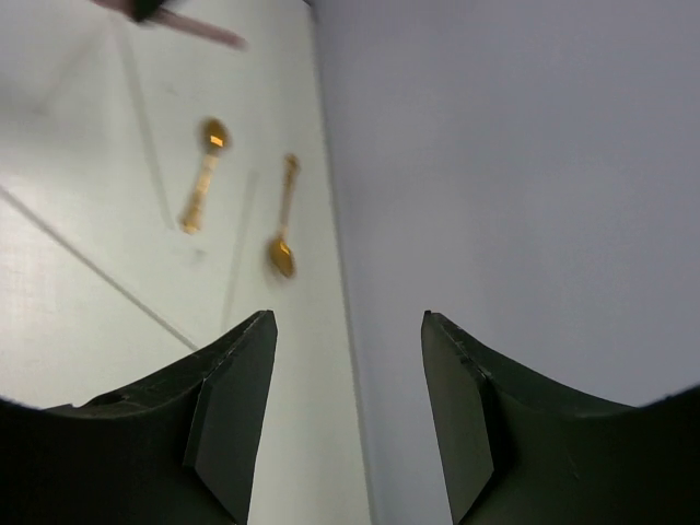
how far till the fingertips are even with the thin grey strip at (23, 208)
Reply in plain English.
Ignoring sideways offset, the thin grey strip at (23, 208) is ahead of the fingertips along the tool axis by 17.9 cm.
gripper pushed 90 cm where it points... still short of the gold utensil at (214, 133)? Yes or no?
no
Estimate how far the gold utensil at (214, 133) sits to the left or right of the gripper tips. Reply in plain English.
The left-right offset of the gold utensil at (214, 133) with respect to the end effector is 16.3 cm left.
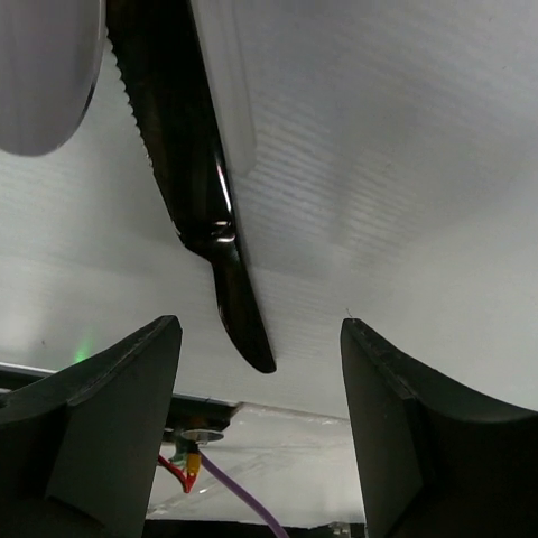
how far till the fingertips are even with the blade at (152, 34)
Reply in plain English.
Ignoring sideways offset, the blade at (152, 34) is ahead of the fingertips along the tool axis by 1.2 cm.
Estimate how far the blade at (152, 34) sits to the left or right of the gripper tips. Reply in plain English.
The left-right offset of the blade at (152, 34) with respect to the end effector is 1.9 cm left.
